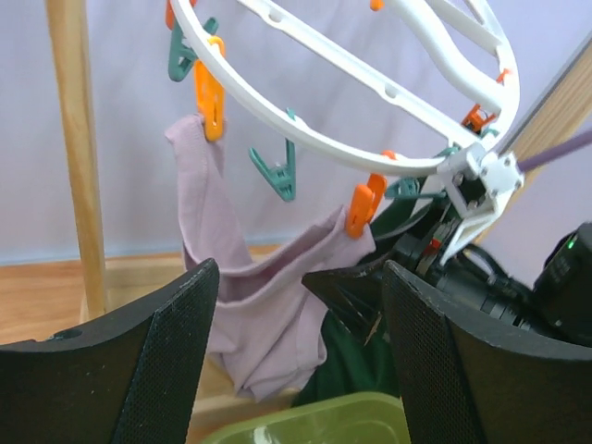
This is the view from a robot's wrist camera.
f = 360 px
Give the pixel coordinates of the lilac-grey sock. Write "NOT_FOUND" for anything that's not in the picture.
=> 250,306
